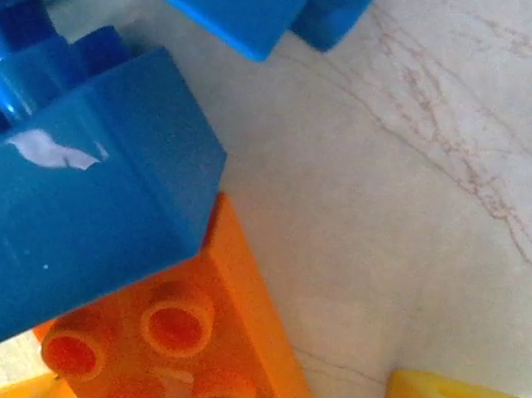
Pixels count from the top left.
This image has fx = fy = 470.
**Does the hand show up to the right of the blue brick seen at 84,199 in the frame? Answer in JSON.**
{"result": true}

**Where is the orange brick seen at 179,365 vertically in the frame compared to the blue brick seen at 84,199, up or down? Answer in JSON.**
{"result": "down"}

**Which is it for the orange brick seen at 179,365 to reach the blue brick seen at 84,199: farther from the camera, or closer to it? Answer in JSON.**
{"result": "closer"}

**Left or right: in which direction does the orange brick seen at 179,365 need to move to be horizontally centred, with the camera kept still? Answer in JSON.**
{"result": "right"}

